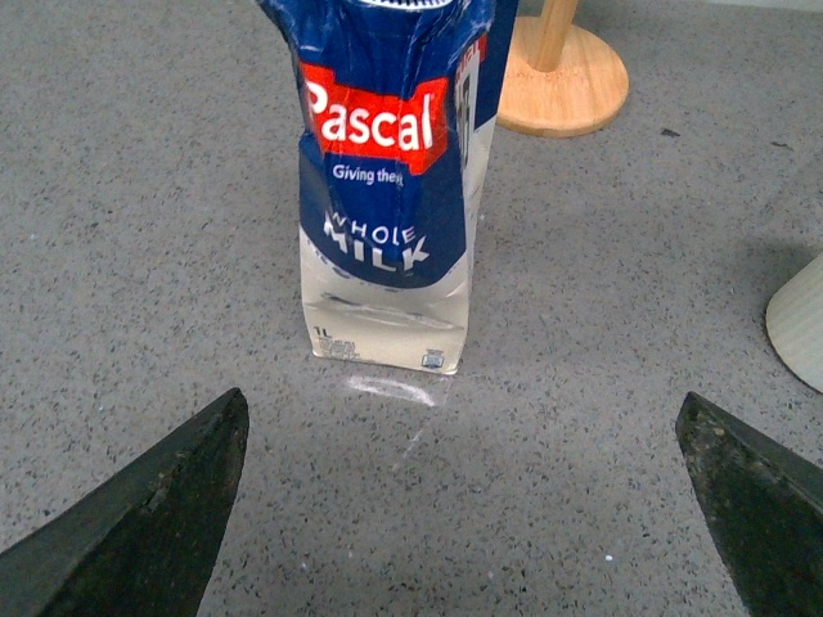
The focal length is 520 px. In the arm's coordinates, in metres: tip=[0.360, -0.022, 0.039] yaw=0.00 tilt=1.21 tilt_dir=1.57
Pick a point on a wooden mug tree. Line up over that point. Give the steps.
Wooden mug tree: at (567, 80)
Spot straight below the gripper: (425, 579)
Error right in the picture ≈ 0.103 m
Error up in the picture ≈ 0.321 m
Picture right, in the arm's axes = (cos(yaw), sin(yaw)) = (cos(0.00), sin(0.00)) = (1.000, 0.000)
Picture up, in the arm's axes = (-sin(yaw), cos(yaw)) = (0.000, 1.000)
Move = error right × picture right + error up × picture up = 0.103 × (1.000, 0.000) + 0.321 × (0.000, 1.000) = (0.103, 0.321) m
Target = tip + move = (0.360, -0.022) + (0.103, 0.321) = (0.463, 0.299) m
Distance to move = √(0.103² + 0.321²) = 0.337 m
Lined up to begin with (within 0.02 m)? 0.337 ≥ 0.02, so no
